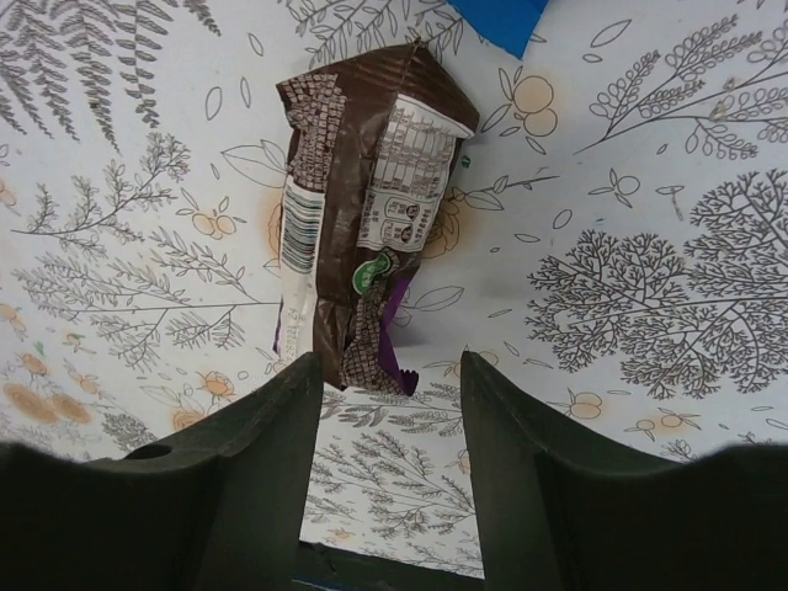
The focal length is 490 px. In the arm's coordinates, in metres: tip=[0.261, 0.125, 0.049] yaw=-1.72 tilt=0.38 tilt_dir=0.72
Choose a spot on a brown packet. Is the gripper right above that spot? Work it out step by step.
Brown packet: pixel (382, 120)
Where the gripper would land: (421, 295)
Gap right in the image: about -0.006 m
Gap up in the image: about 0.068 m
Image right, in the arm's axes = (cos(yaw), sin(yaw)) = (cos(-1.72), sin(-1.72)) = (-0.149, -0.989)
Image up, in the arm's axes = (-sin(yaw), cos(yaw)) = (0.989, -0.149)
Move = gap right * image right + gap up * image up = -0.006 * (-0.149, -0.989) + 0.068 * (0.989, -0.149) = (0.068, -0.004) m
Goal = tip + move = (0.261, 0.125) + (0.068, -0.004) = (0.329, 0.121) m
Length of the move = sqrt(0.068^2 + (-0.004)^2) = 0.068 m
Lined up (within 0.02 m)? 0.068 >= 0.02, so no
